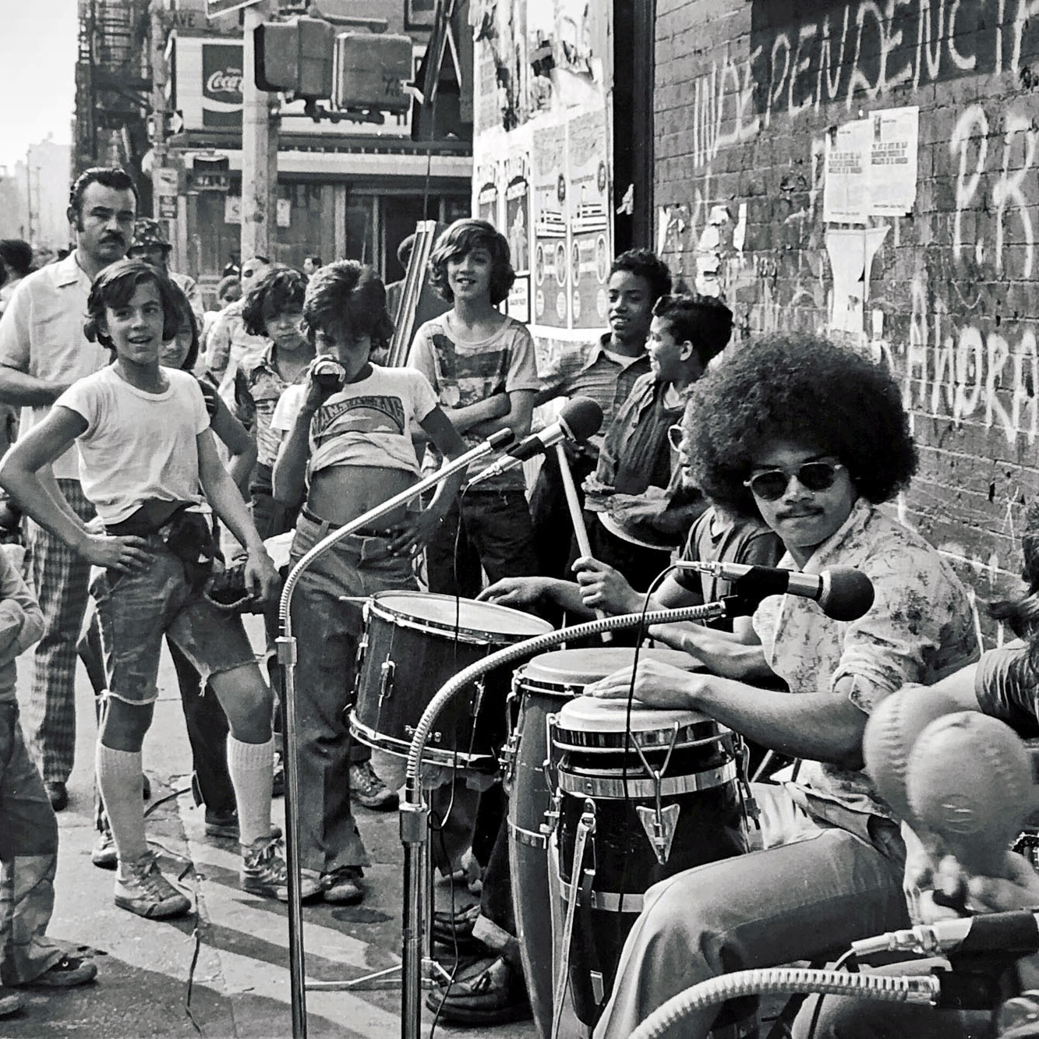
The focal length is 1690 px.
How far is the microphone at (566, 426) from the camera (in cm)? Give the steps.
Edge pixels: (469, 487), (587, 397)
Physical size parallel to the image plane: about 33.8 cm
Size in the image = sqrt((587 - 469)^2 + (487 - 397)^2) = 148 px
Depth = focal length * physical size / size in the image = 1690 * 33.8 / 148 = 386.0 cm
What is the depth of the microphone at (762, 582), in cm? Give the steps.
Edge pixels: (674, 568), (867, 576)
Physical size parallel to the image plane: about 31.8 cm
Size in the image = sqrt((867 - 674)^2 + (576 - 568)^2) = 193 px
Depth = focal length * physical size / size in the image = 1690 * 31.8 / 193 = 278.5 cm
